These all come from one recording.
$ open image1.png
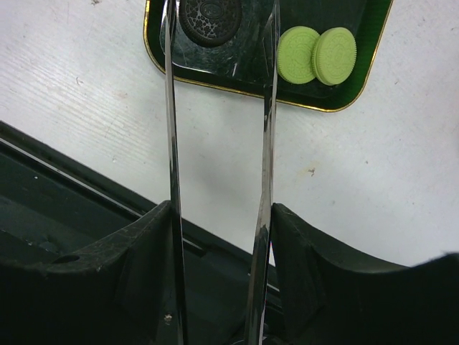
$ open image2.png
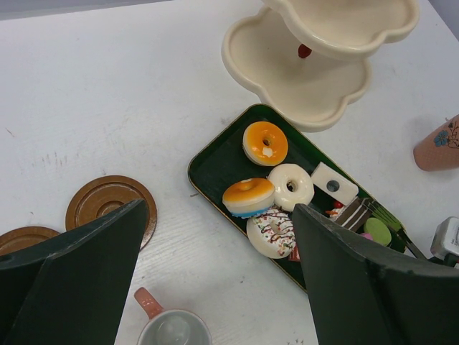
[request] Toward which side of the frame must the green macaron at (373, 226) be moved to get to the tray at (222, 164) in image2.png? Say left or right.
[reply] left
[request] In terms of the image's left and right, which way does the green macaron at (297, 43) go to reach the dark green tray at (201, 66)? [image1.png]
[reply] left
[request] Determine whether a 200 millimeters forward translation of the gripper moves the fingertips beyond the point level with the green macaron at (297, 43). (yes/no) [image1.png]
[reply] Yes
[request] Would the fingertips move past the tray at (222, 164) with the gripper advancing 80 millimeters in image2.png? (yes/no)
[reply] No
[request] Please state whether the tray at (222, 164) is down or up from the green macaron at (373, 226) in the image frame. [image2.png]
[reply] up
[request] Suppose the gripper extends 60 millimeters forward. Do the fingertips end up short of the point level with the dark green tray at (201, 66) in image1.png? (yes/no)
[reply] Yes
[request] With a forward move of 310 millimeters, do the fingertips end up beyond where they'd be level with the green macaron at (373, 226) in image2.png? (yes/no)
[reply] Yes
